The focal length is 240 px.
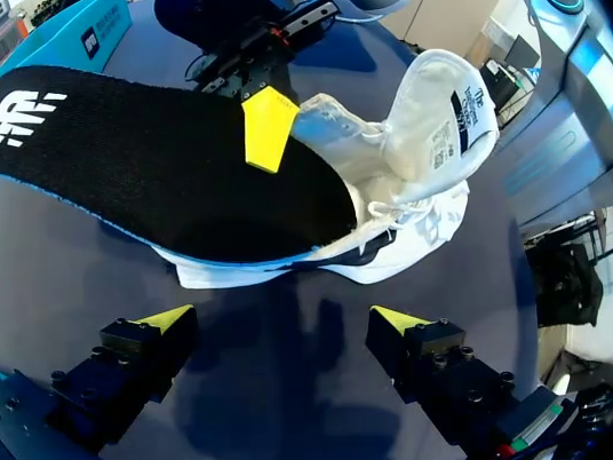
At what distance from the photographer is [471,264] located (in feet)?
0.795

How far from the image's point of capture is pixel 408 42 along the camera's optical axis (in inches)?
67.47

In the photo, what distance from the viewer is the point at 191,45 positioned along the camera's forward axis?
0.289 meters

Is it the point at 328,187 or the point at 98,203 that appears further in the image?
the point at 328,187

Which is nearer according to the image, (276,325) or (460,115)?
(460,115)

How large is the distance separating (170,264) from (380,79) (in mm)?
389

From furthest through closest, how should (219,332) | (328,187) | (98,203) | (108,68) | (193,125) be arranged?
(108,68)
(219,332)
(328,187)
(193,125)
(98,203)

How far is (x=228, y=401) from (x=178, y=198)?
0.172 metres

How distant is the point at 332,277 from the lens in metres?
0.209

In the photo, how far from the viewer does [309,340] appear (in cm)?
18.8

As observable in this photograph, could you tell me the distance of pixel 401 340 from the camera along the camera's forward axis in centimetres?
7.8

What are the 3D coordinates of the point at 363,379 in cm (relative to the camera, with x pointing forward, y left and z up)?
(18.4, -5.3, -13.4)

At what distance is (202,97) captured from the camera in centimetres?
9.6

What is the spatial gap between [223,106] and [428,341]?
0.131m

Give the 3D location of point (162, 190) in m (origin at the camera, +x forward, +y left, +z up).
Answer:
(0.082, 0.056, 0.015)

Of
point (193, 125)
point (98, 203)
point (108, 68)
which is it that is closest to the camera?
point (98, 203)

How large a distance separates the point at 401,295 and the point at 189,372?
203 millimetres

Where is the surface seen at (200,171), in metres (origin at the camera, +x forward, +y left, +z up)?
(0.094, 0.045, 0.025)

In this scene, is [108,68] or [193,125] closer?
[193,125]

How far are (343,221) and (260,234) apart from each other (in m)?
0.062

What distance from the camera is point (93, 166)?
0.202ft

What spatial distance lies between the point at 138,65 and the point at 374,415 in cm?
56.8

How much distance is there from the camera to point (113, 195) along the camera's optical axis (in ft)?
0.223
